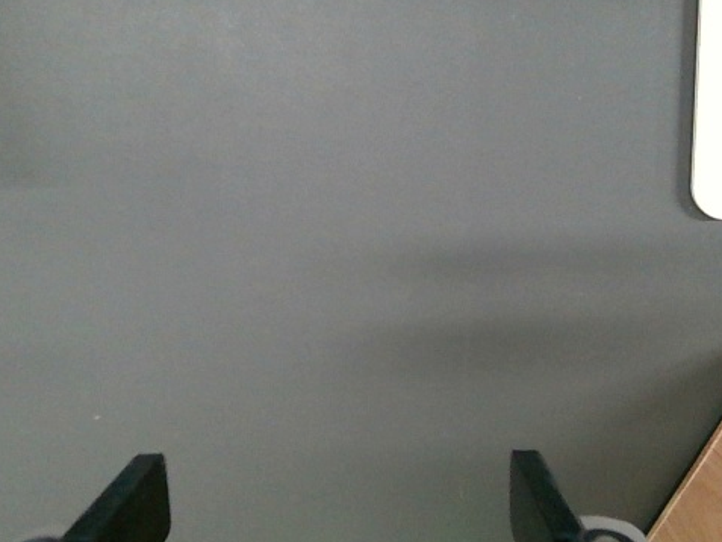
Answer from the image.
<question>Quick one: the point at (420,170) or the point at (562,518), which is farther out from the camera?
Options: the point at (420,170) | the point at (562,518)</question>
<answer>the point at (420,170)</answer>
